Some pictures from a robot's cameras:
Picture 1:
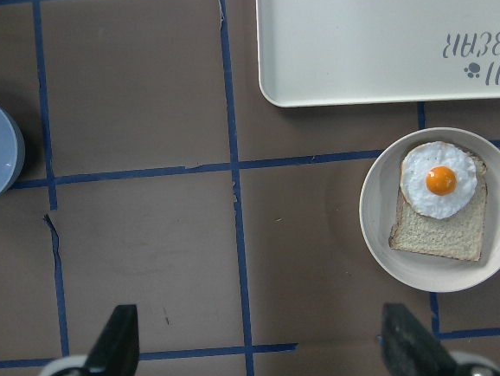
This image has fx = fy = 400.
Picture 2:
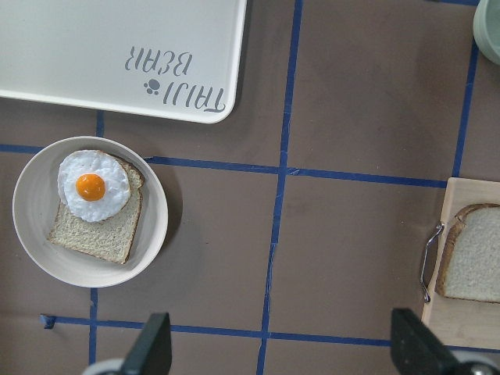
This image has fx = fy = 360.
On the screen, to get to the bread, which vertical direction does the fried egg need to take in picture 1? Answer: down
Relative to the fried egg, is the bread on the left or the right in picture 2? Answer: right
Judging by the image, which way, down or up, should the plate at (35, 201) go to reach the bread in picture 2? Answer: down
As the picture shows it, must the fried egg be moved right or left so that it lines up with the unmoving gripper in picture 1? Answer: left
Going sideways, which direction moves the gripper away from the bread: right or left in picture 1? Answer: left
